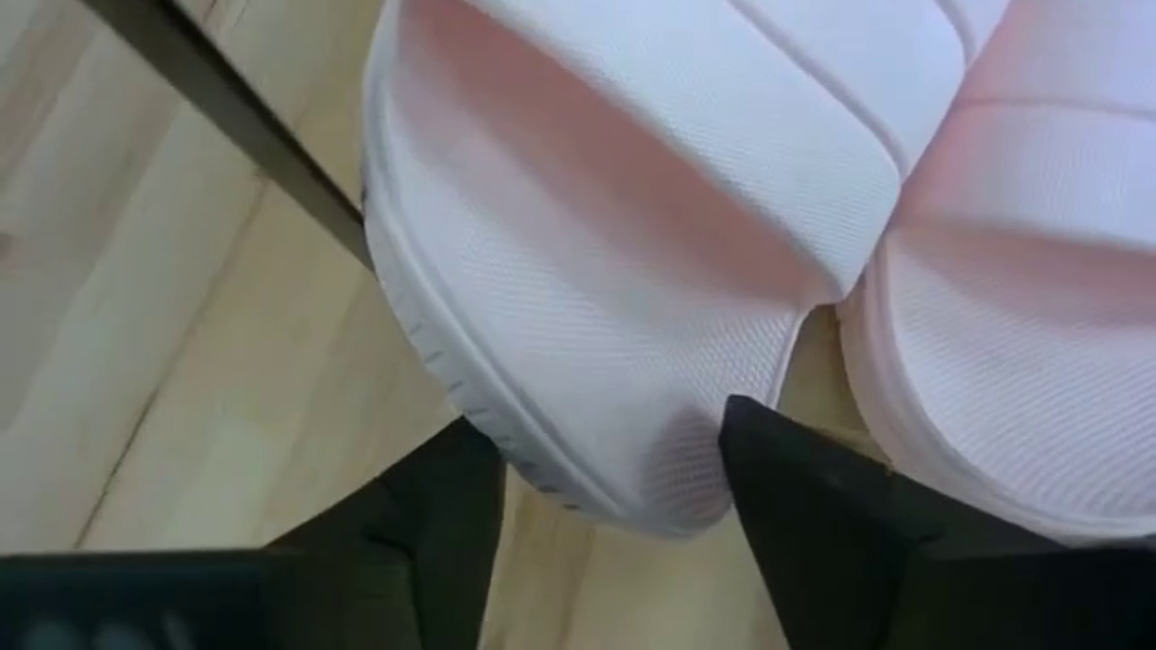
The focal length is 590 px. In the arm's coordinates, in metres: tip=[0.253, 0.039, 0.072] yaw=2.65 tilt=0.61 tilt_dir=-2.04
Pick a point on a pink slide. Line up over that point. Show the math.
Pink slide: at (1001, 313)
Where the gripper would land: (630, 422)
Gap right in the image ≈ 0.082 m
Gap up in the image ≈ 0.025 m
Image right, in the arm's axes = (cos(yaw), sin(yaw)) = (cos(2.65), sin(2.65)) = (-0.882, 0.472)
Image up, in the arm's axes = (-sin(yaw), cos(yaw)) = (-0.472, -0.882)
Move = gap right × image right + gap up × image up = 0.082 × (-0.882, 0.472) + 0.025 × (-0.472, -0.882) = (-0.084, 0.017) m
Goal = tip + move = (0.253, 0.039) + (-0.084, 0.017) = (0.169, 0.056) m
Distance to move = √((-0.084)² + 0.017²) = 0.086 m
Already lined up (within 0.02 m)? 0.086 ≥ 0.02, so no
